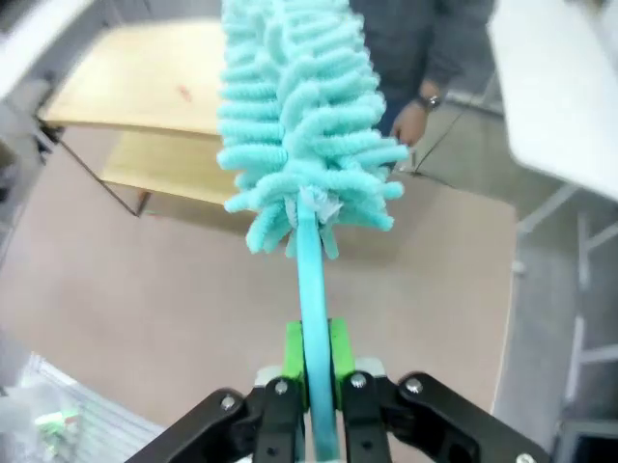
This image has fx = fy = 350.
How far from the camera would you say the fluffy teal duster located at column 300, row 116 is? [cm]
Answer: It's 13.6 cm away.
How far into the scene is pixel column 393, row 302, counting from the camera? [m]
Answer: Pixel column 393, row 302 sits about 0.597 m away.
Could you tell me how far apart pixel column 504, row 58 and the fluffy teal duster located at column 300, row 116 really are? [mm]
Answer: Estimated: 981 mm.
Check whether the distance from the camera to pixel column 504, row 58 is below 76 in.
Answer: yes
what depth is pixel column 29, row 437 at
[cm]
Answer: 51.2 cm, roughly.
